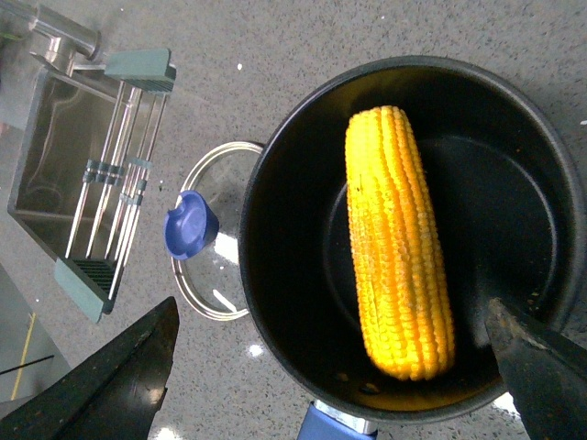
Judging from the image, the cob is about 0.149m long.
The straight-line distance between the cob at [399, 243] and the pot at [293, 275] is 0.083m.
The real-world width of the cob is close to 0.048m.
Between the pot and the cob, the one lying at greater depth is the pot.
